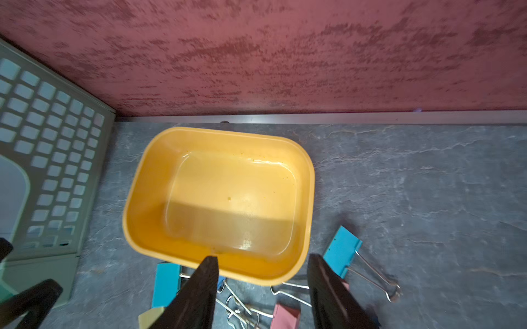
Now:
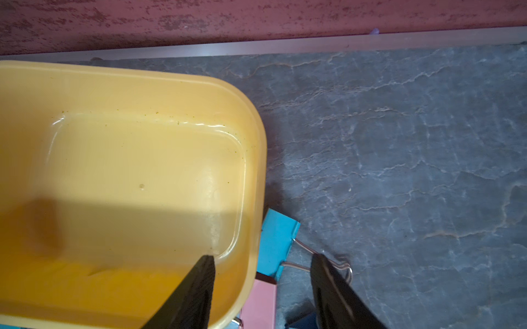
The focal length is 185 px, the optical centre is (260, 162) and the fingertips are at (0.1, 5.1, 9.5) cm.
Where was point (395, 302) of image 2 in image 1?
[445, 321]
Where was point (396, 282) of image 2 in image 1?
[445, 304]
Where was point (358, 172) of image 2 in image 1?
[408, 212]
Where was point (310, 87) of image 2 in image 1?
[369, 148]
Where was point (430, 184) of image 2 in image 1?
[472, 229]
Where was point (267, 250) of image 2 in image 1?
[335, 255]
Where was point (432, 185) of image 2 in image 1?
[474, 229]
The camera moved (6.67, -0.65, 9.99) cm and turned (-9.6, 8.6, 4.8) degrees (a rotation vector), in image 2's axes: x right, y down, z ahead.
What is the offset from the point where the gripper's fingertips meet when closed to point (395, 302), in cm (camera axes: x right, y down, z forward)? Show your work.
Same point in image 1: (445, 321)
Lens distortion: small
Corrected for the turn = (445, 321) rotated by (9.6, -8.6, -4.8) degrees = (390, 248)
Shift in y = 248 - 302 = -54 px
Pixels from centre = 248 - 162 = 86 px
Depth = (focal length * move down - pixels from centre * move ahead) / shift = (185 * (-0.65) - 86 * 9.99) / (-54) = (-120.25 - 859.14) / (-54) = -979.39 / (-54) = 18.1 cm
Right of the camera ≈ 13.3 cm
Down from the camera ≈ 12.9 cm
From the fingertips = (right, down, depth) - fingertips = (13.3, 12.9, 18.1) - (0.1, 5.1, 9.5) = (13.2, 7.8, 8.6) cm
Between the fingers? no
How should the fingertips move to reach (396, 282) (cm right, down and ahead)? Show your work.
Same point in image 1: (445, 304)
Lens distortion: small, but non-square pixels can throw off triangulation
Depth by eye ≈ 17.7 cm
Right of the camera ≈ 13.1 cm
Down from the camera ≈ 10.8 cm
From the fingertips = (right, down, depth) - fingertips = (13.1, 10.8, 17.7) - (0.1, 5.1, 9.5) = (13.0, 5.7, 8.2) cm
Between the fingers? no
